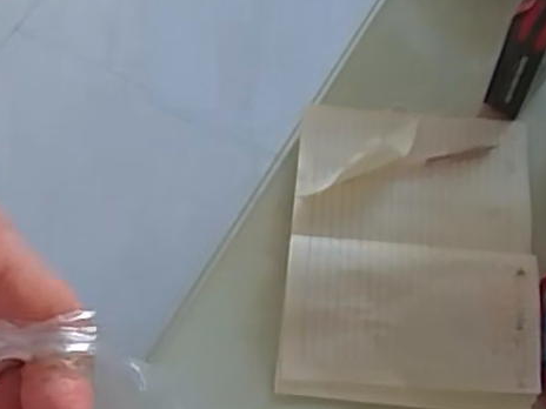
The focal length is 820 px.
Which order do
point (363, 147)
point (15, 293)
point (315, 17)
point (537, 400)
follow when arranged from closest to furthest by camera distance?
1. point (15, 293)
2. point (537, 400)
3. point (363, 147)
4. point (315, 17)

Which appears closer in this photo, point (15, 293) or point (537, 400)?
point (15, 293)

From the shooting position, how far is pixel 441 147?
70.4 cm

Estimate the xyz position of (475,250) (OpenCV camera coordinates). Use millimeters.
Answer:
(164, 38, 657)

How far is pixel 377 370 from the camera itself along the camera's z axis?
629mm

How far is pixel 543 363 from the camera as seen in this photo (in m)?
0.62

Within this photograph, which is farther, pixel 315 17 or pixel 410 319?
pixel 315 17

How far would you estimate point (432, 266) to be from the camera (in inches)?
25.47

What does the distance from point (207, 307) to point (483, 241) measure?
232 millimetres

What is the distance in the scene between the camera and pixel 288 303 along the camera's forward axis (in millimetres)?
641

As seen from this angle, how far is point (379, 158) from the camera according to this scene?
675 mm

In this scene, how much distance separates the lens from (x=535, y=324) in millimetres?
621

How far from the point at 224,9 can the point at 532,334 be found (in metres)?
0.94

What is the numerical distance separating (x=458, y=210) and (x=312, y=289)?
0.469 ft

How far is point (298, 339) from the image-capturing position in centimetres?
63.8

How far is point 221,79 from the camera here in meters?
1.36

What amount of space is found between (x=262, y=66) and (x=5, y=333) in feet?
3.84

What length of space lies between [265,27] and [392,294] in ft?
2.73

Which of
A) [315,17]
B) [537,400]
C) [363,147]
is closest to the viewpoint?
[537,400]

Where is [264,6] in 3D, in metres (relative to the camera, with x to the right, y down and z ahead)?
(-0.015, -0.335, 1.392)

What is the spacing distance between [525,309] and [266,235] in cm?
21.8

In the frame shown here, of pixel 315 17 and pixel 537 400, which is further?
pixel 315 17

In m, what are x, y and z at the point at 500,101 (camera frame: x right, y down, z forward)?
(0.197, -0.089, 0.706)
